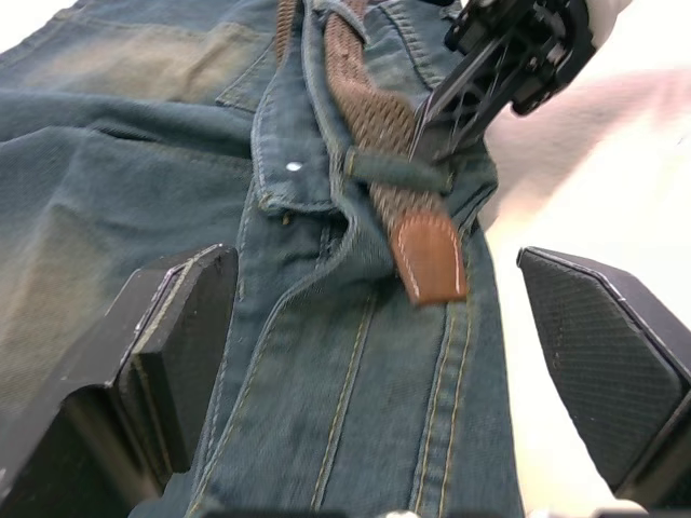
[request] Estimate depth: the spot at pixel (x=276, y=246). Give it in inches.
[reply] roughly 8.2 in
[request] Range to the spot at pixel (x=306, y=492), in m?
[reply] roughly 0.159 m
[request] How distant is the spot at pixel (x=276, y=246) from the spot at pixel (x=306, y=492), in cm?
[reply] roughly 10.8 cm
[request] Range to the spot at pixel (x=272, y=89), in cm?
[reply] roughly 24.0 cm
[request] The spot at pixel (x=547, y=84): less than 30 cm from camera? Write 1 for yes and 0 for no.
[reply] 1
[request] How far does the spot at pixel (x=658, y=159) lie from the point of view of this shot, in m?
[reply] roughly 0.272 m
